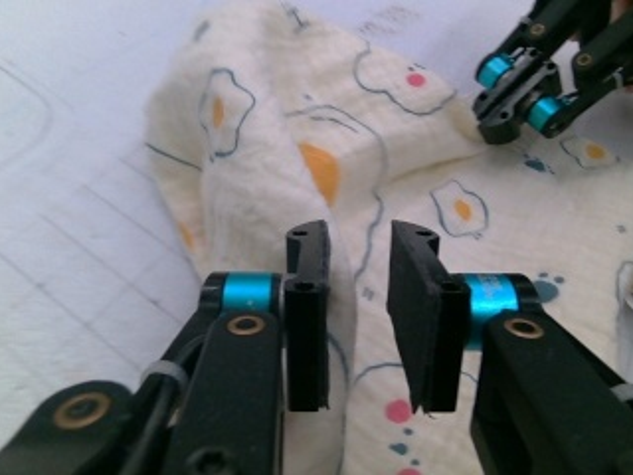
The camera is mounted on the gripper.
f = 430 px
From where the picture was taken, pixel (x=408, y=103) is about 180 mm away.
The camera's distance to pixel (x=438, y=165) is greater than its distance to pixel (x=422, y=369) by 120 mm.
From the viewpoint of this photo, pixel (x=315, y=319) is 74 mm away.
Pixel (x=123, y=202) sits deeper in the scene than pixel (x=54, y=369), by 38 mm.
Pixel (x=568, y=406) lies at roughly 52 mm from the camera.
As the crow flies, pixel (x=568, y=406) to pixel (x=54, y=369) is 144 mm.
